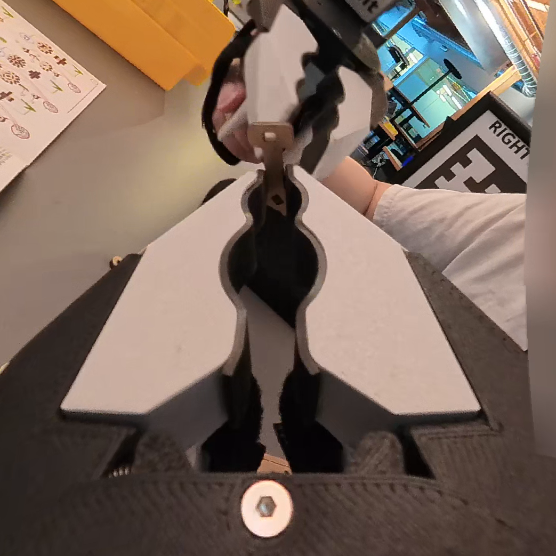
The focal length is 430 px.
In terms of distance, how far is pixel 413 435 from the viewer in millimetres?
66

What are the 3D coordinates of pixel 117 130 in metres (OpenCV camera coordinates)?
(-0.123, -0.115, 0.317)

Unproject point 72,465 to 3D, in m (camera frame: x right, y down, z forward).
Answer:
(-0.028, 0.024, 0.063)

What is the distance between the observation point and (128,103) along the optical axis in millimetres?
356

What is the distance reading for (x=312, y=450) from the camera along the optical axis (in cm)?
26.7

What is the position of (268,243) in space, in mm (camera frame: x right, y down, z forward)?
(-7, -32, 359)

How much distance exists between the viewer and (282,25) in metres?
0.185

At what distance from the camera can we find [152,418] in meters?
0.068

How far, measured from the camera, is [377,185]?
493mm

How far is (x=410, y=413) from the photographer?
6.8 centimetres

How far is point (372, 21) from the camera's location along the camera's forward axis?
24.6 centimetres

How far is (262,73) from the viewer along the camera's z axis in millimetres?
165
